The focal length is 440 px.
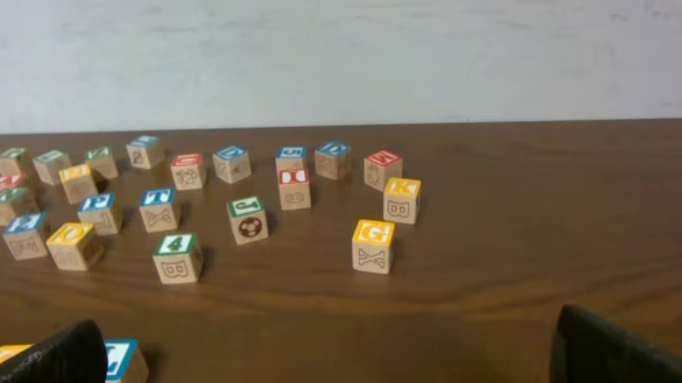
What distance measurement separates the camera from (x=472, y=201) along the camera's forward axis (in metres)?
0.443

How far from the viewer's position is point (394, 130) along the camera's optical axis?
599mm

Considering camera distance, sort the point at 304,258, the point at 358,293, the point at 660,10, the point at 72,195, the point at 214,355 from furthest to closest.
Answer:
the point at 660,10, the point at 72,195, the point at 304,258, the point at 358,293, the point at 214,355

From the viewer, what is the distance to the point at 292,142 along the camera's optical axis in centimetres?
57.6

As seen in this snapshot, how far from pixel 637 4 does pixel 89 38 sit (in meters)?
0.689

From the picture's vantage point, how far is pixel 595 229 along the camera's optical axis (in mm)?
396

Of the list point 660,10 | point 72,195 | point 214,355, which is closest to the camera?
point 214,355

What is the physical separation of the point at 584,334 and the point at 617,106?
0.622 meters

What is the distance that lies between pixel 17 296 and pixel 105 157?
0.198 meters

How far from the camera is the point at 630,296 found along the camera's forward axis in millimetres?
326

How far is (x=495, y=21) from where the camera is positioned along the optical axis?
55.0 centimetres

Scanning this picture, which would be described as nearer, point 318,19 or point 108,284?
point 108,284

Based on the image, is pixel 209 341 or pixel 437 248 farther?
pixel 437 248

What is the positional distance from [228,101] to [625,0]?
50.9cm

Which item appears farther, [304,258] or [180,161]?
[180,161]

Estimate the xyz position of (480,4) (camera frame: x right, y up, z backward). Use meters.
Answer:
(0.168, 0.226, -0.542)

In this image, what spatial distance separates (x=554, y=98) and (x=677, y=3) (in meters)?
0.161

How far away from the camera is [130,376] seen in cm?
25.8

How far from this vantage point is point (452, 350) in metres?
0.290

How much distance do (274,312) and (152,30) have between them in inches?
17.07

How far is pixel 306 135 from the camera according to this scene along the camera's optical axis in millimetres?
597

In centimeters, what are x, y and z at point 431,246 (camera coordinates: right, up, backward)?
(7.7, -4.7, -38.5)

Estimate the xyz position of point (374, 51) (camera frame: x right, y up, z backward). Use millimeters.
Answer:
(42, 181, -573)
